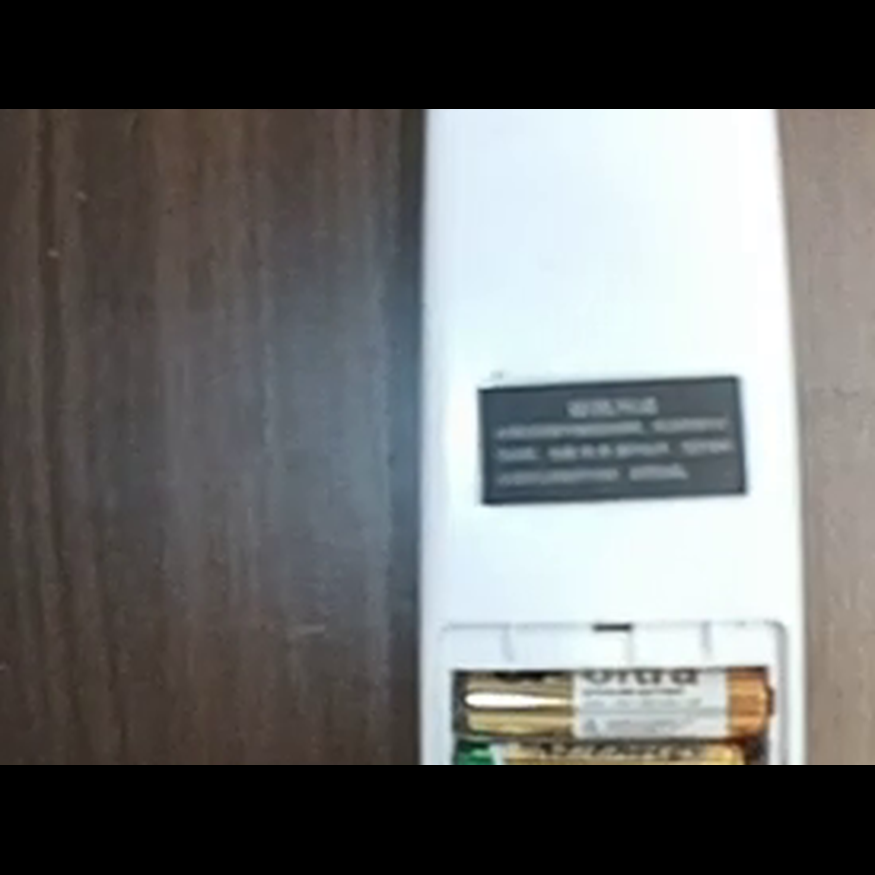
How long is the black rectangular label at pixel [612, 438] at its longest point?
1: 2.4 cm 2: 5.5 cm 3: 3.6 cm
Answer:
3
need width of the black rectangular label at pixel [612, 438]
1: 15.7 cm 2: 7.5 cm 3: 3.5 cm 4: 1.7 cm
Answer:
4
